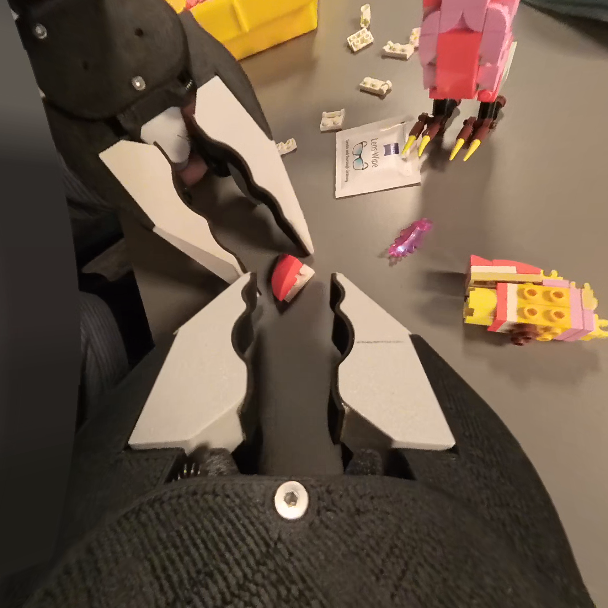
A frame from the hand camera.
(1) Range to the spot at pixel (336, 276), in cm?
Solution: 12.8cm
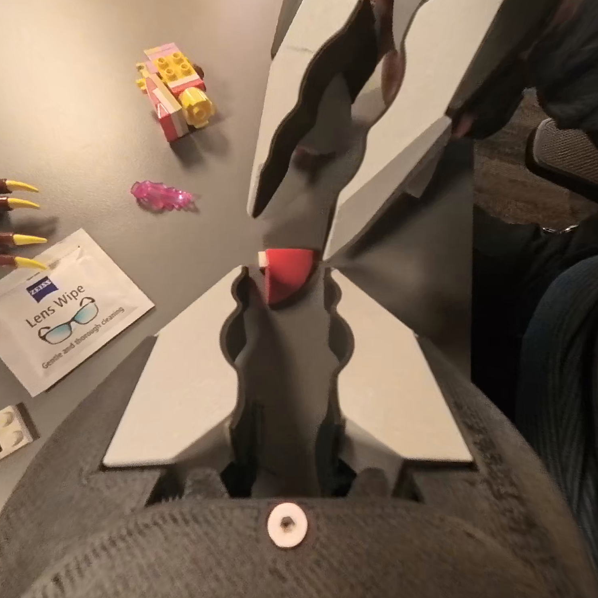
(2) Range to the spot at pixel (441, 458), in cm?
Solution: 6.4cm
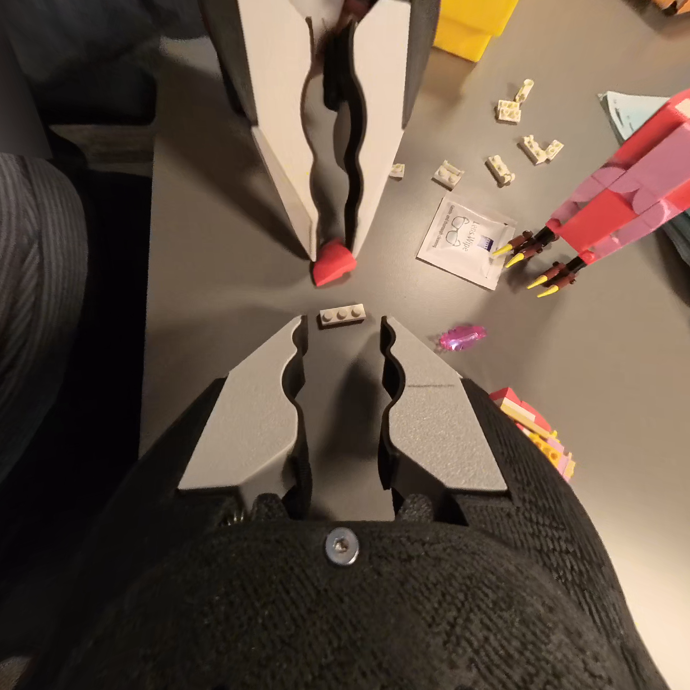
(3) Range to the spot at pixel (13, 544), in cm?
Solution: 17.2cm
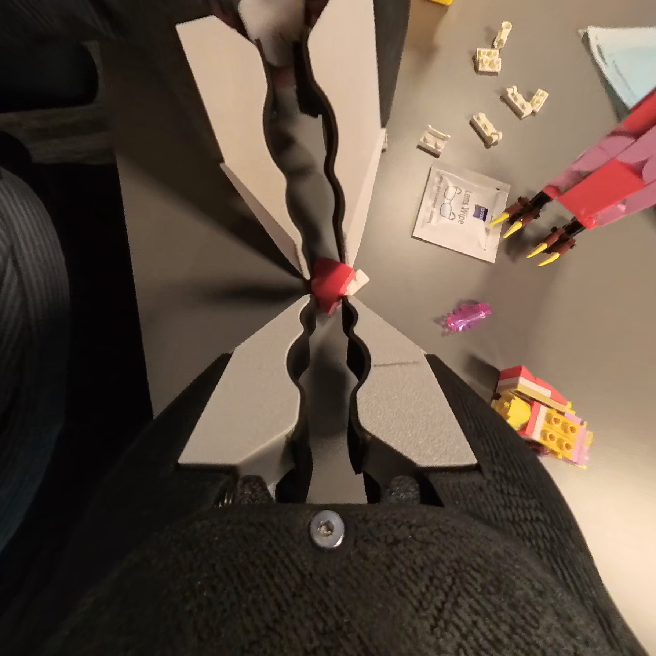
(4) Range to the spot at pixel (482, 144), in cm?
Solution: 19.0cm
